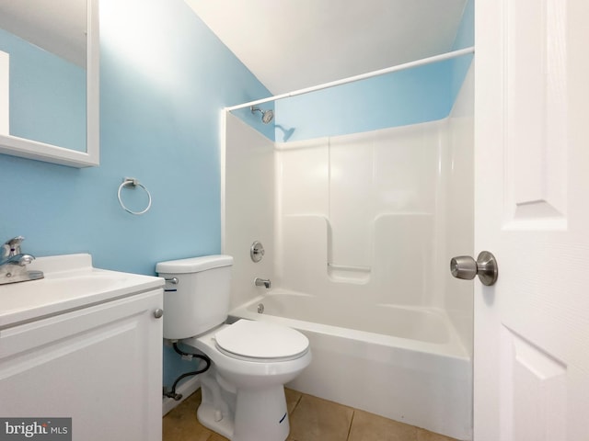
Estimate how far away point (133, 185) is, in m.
1.022
